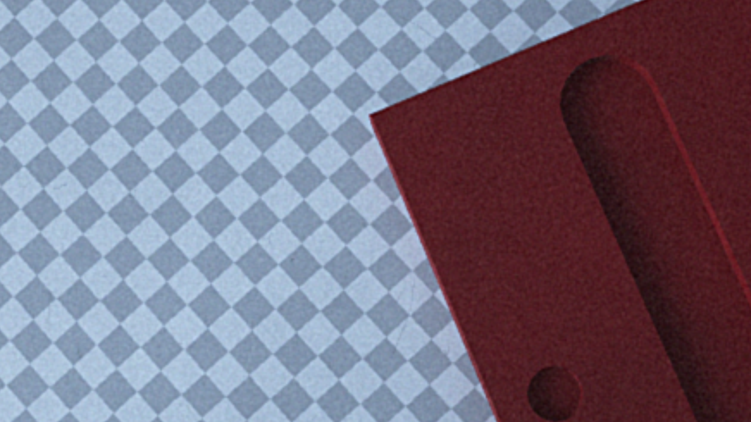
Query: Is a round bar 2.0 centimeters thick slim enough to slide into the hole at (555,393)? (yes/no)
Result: No
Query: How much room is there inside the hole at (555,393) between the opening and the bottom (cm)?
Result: 0.3 centimeters
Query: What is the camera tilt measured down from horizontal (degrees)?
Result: 80 degrees
